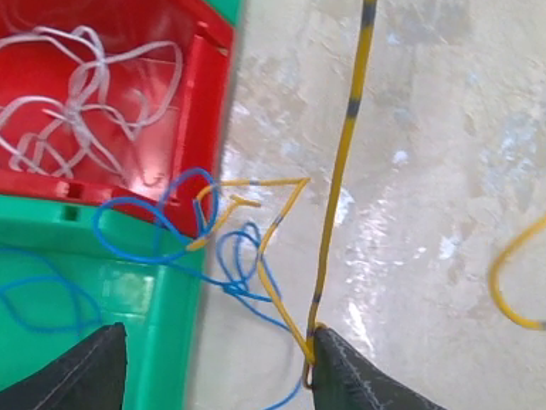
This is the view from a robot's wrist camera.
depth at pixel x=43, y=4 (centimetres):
29.1
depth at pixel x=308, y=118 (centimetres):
33.7
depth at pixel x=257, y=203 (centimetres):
32.0
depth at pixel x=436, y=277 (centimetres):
32.0
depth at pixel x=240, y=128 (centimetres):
33.1
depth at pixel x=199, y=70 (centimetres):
29.1
